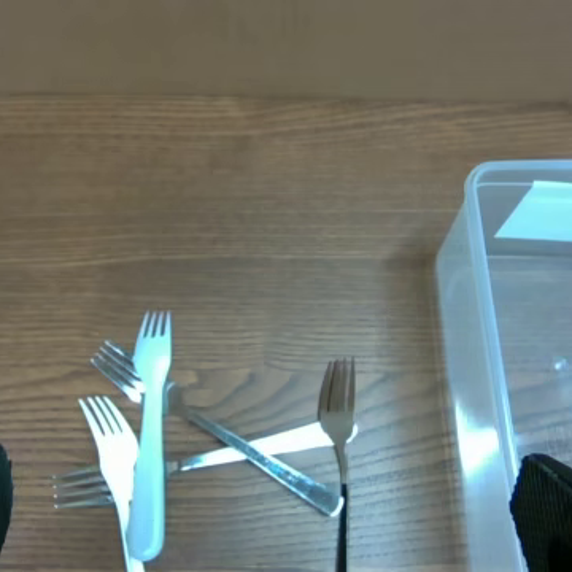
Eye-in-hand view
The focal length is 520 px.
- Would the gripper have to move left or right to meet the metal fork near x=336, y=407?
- Right.
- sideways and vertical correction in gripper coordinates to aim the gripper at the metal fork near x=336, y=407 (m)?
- The in-plane displacement from the gripper axis to the metal fork near x=336, y=407 amounts to 0.048 meters to the right and 0.156 meters down.
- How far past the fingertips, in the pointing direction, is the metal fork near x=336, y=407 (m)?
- The metal fork near x=336, y=407: 0.210 meters.
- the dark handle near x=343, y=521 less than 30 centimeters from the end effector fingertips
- yes
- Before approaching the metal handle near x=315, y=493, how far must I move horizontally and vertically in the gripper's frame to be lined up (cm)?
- It's 3.2 centimeters to the right and 19.0 centimeters down in the gripper's frame.
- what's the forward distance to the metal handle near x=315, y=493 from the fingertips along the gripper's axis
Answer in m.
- 0.166 meters or so.
